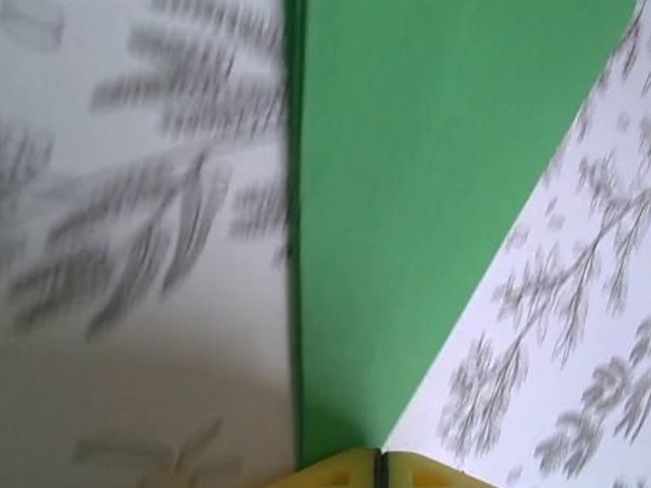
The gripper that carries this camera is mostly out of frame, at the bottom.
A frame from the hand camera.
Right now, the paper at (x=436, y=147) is 6 centimeters from the gripper tips.
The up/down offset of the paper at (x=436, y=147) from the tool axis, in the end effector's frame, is 5 centimeters up.
